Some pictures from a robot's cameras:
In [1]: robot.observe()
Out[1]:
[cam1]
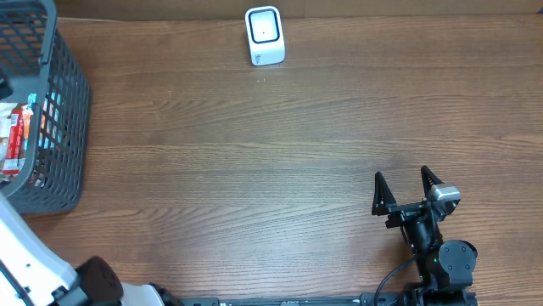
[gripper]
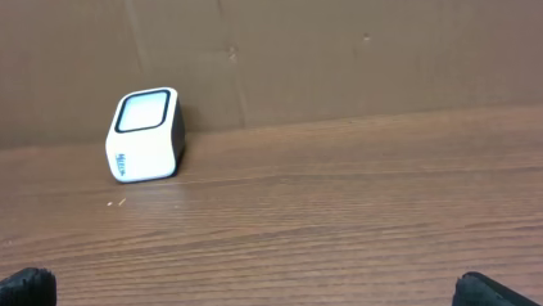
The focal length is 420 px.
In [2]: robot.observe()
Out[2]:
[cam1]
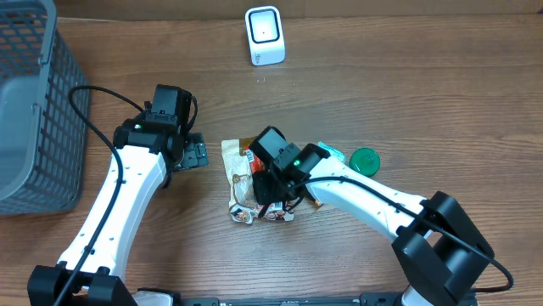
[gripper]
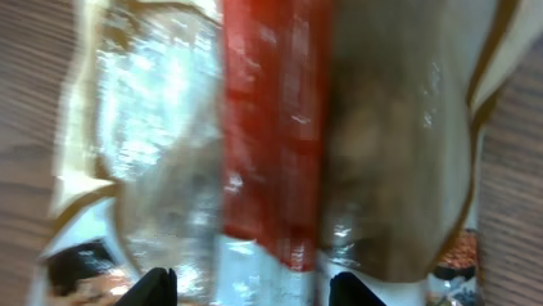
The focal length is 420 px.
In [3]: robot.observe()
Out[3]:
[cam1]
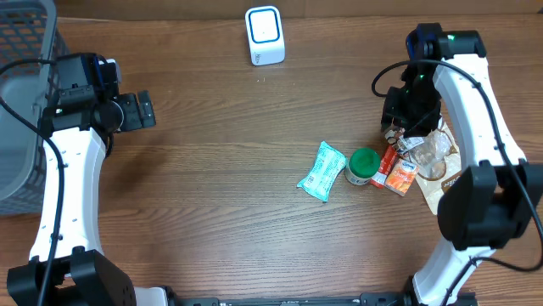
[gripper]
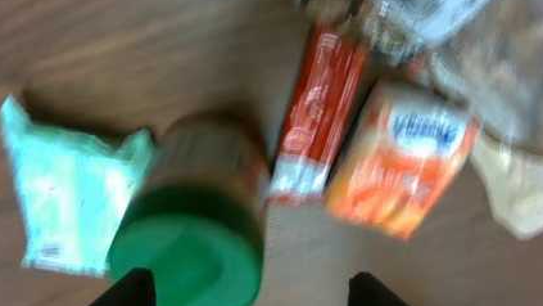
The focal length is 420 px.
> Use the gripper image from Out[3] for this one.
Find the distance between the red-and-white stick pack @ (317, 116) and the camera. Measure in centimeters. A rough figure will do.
21 centimeters
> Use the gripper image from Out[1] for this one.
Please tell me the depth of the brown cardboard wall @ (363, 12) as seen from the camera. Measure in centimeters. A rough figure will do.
55 centimeters
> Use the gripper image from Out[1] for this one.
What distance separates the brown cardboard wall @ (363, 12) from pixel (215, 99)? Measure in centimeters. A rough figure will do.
25 centimeters
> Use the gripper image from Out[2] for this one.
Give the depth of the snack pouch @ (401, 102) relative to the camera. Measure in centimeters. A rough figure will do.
10 centimeters
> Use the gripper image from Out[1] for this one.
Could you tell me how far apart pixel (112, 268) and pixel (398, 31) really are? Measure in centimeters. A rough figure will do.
45 centimeters
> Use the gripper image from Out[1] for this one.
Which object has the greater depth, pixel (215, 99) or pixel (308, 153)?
pixel (215, 99)
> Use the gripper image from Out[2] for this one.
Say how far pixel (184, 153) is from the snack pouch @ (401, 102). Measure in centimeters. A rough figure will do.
6 centimeters
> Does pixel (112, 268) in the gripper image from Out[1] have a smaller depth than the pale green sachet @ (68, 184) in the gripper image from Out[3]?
no
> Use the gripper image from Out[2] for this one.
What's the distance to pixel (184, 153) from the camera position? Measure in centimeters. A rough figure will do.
12 centimeters
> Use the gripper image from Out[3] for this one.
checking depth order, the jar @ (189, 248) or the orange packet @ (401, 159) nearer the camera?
the jar
